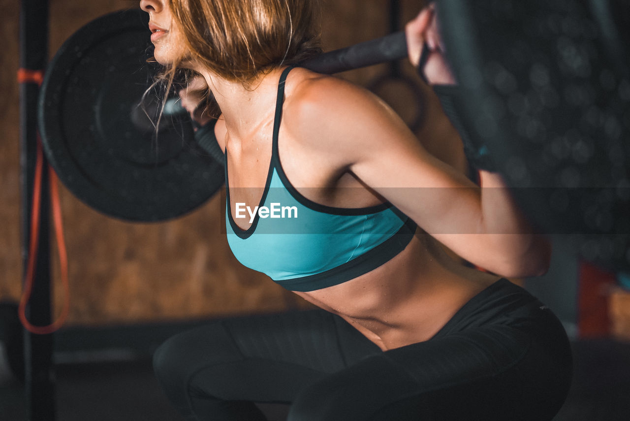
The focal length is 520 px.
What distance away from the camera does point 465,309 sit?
852mm

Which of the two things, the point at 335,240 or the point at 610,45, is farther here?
the point at 335,240

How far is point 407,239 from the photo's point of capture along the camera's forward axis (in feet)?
2.77

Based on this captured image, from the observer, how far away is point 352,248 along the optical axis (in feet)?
2.66

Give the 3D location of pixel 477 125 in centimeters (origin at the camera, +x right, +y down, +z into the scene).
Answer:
(17, -9, 54)

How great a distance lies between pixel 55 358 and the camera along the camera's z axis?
2.19 m

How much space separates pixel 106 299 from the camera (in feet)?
7.70

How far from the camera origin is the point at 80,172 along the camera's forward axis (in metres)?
1.30

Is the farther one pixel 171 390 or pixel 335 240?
pixel 171 390

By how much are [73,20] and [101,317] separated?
131 cm

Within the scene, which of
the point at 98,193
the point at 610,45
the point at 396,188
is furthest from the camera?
the point at 98,193

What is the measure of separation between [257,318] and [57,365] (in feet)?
4.82

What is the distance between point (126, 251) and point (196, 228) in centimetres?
33

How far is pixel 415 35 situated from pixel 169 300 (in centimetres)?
210

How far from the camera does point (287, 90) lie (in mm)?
795

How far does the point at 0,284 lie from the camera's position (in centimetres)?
228

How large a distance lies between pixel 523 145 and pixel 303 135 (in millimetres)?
305

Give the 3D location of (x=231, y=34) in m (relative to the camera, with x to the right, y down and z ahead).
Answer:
(-0.13, -0.27, 0.80)

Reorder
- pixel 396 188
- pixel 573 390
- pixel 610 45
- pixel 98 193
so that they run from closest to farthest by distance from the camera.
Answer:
pixel 610 45 < pixel 396 188 < pixel 98 193 < pixel 573 390

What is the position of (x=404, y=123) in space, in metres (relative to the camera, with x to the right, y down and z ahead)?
(0.12, -0.12, 0.72)

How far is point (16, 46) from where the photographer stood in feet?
7.39

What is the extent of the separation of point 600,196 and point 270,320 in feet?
2.31

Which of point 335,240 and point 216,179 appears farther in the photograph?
point 216,179
